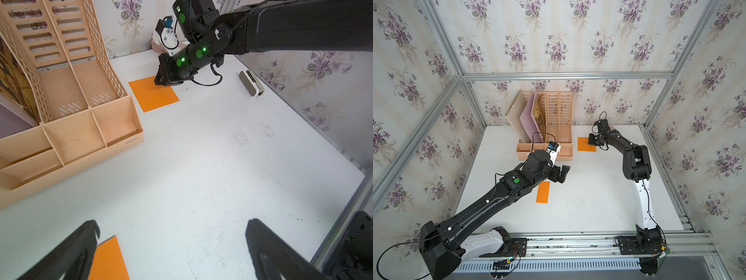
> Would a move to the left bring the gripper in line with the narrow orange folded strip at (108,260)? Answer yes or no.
yes
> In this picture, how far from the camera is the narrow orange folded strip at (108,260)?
approximately 26.9 centimetres
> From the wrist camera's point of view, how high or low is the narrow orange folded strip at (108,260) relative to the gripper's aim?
down 21.0 centimetres
